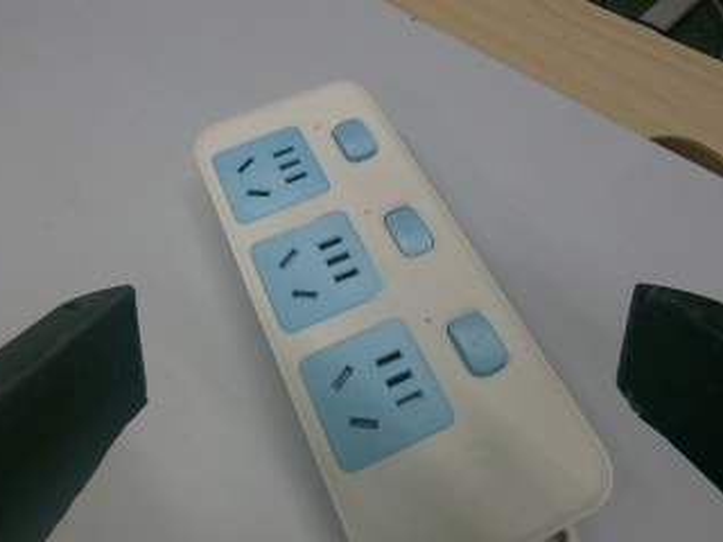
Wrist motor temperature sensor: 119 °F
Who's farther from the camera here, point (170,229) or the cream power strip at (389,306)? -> Point (170,229).
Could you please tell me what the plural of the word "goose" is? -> The plural of "goose" is "geese".
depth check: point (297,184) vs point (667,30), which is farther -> Point (667,30).
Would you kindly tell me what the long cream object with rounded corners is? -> It is a power strip with blue sockets and switches.
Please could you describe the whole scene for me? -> A cream power strip with blue sockets and blue switches lies diagonally on a pale, plain surface. Two dark gripper fingers reach in from the left and right edges. A light wood-coloured strip is visible in the upper right corner.
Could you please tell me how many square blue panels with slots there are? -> Three square blue panels.
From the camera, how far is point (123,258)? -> Approx. 0.190 m.
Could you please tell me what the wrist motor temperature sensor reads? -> The wrist motor temperature sensor reads 119 °F.
